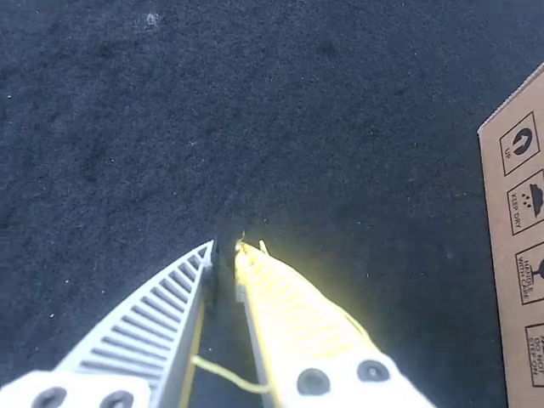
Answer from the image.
(1) Guess how far the spot at pixel x=28, y=112 is from the lens.
Solution: 20.0 cm
(2) Guess how far the spot at pixel x=219, y=47 is from the lens.
Solution: 23.3 cm
(3) Guess how far the spot at pixel x=467, y=275 is from the lens.
Solution: 18.6 cm
(4) Guess how far the spot at pixel x=201, y=94 is from the lens.
Solution: 21.6 cm
(5) Guess how far the spot at pixel x=28, y=138 is from the lens.
Solution: 19.4 cm
(6) Guess how far the spot at pixel x=527, y=136 is from the lens.
Solution: 18.3 cm
(7) What's the z-distance of the spot at pixel x=405, y=185 from the camera?
Solution: 20.4 cm
